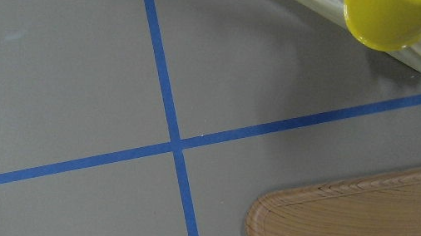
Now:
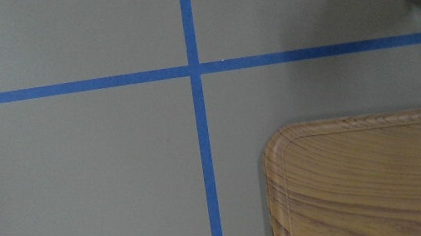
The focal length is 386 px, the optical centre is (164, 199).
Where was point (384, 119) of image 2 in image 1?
[357, 185]
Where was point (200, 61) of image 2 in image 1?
[182, 137]
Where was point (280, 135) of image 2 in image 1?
[260, 205]
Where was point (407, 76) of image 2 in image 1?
[377, 141]
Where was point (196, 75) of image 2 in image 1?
[178, 150]
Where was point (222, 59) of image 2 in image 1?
[202, 134]
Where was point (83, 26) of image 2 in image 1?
[72, 109]
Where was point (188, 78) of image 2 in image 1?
[171, 154]
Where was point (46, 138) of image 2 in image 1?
[40, 215]
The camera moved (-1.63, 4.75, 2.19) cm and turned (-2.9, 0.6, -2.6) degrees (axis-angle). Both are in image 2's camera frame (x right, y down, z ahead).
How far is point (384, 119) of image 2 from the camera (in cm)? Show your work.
Match in image 1: (357, 185)
Lens distortion: small
With the camera's turn undone = (357, 185) rotated by (2.9, -0.6, 2.6) degrees = (353, 174)
Shift in y = 174 - 119 = 55 px
Pixels from centre = 174 - 199 = -25 px
Depth = (focal length · move down - pixels from centre · move ahead) / shift = (386 · 4.75 - (-25) · 2.19) / 55 = (1833.5 - (-54.75)) / 55 = 1888.25 / 55 = 34.3 cm
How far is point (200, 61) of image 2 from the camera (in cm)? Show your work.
Match in image 1: (182, 137)
Lens distortion: small
With the camera's turn undone = (182, 137) rotated by (2.9, -0.6, 2.6) degrees = (181, 118)
Shift in y = 118 - 61 = 57 px
Pixels from centre = 118 - 199 = -81 px
Depth = (focal length · move down - pixels from centre · move ahead) / shift = (386 · 4.75 - (-81) · 2.19) / 57 = (1833.5 - (-177.39)) / 57 = 2010.89 / 57 = 35.3 cm
